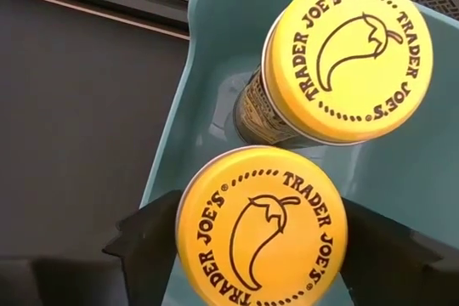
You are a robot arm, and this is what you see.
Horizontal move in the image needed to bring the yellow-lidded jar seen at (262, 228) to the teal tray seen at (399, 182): right.
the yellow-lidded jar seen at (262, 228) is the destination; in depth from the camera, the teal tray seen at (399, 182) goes closer
